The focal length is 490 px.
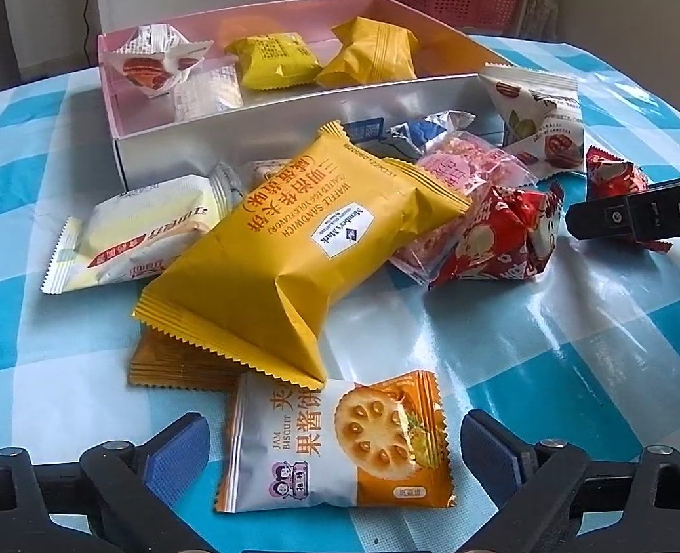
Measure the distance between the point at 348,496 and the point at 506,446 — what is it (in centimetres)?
5.5

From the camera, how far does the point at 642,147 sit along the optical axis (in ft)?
1.083

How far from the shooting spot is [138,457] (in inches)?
3.85

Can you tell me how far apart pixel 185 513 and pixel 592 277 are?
203 millimetres

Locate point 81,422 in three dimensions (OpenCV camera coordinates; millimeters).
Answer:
(-91, 50, 150)

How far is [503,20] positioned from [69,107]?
1.077 metres

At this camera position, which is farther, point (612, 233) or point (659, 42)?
point (659, 42)

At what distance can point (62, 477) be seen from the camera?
0.081 metres

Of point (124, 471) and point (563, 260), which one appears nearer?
point (124, 471)

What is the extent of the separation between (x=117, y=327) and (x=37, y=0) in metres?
1.135

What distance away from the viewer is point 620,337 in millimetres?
190

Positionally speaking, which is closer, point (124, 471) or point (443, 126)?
point (124, 471)

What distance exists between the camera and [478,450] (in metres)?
0.119

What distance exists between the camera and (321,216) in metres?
0.162

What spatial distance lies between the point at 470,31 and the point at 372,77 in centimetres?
94.1

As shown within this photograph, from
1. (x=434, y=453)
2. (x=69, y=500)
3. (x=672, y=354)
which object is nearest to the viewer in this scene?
(x=69, y=500)

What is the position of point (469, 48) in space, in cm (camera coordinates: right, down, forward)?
(9.3, -16.5, 31.8)

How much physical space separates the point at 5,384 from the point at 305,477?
0.124 m

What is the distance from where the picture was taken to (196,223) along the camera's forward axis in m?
0.189

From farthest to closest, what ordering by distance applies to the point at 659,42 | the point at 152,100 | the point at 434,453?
the point at 659,42, the point at 152,100, the point at 434,453

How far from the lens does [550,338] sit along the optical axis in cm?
18.8

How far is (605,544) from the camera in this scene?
0.056 meters

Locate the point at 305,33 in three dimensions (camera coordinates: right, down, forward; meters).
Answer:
(-0.030, -0.214, 0.393)
